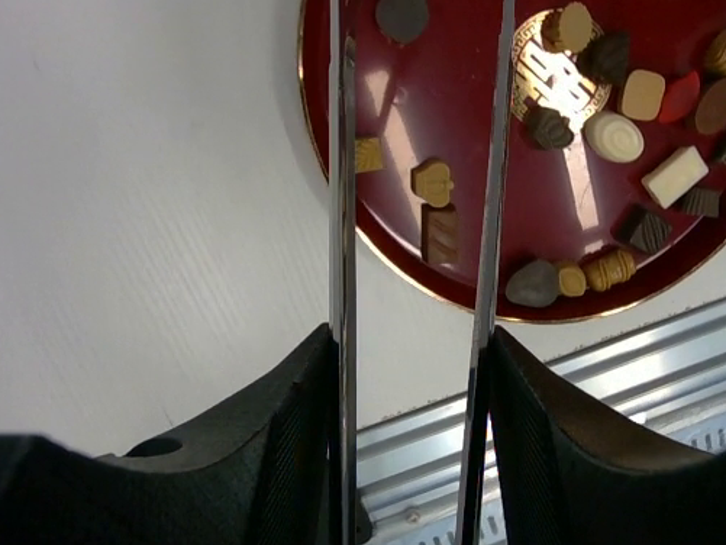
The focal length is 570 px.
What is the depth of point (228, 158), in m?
0.325
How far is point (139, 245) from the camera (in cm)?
33.1
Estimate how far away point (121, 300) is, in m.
0.339
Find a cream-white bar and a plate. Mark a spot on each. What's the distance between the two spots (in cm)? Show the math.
Cream-white bar: at (684, 168), depth ≈ 34.8 cm
Plate: at (426, 89), depth ≈ 32.7 cm
Offset across the image ≈ 16.4 cm
Depth offset = 34.8 − 32.7 = 2.1 cm
Total distance = √(offset across the image² + depth offset²) = √(16.4² + 2.1²) = 16.5 cm
